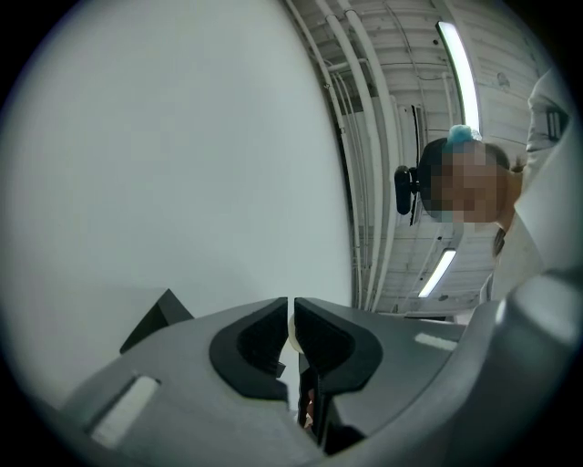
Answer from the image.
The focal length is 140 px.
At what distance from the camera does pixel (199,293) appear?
15.4 centimeters
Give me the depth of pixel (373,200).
140.1 centimeters
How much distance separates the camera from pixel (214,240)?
17.8 centimeters
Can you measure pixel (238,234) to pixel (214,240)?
4.3 centimeters
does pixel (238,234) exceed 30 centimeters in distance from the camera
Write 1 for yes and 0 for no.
0
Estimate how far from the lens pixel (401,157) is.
102.6 centimeters
